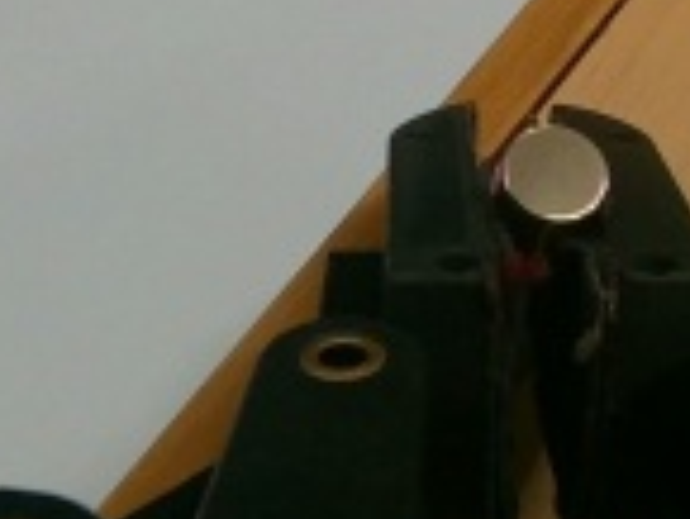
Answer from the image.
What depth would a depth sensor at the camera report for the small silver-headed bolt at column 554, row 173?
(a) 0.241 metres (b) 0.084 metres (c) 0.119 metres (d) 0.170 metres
(b) 0.084 metres
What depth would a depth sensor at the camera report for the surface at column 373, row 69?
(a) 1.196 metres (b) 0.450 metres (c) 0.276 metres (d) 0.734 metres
(c) 0.276 metres
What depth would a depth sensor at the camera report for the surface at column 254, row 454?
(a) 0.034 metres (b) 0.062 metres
(b) 0.062 metres
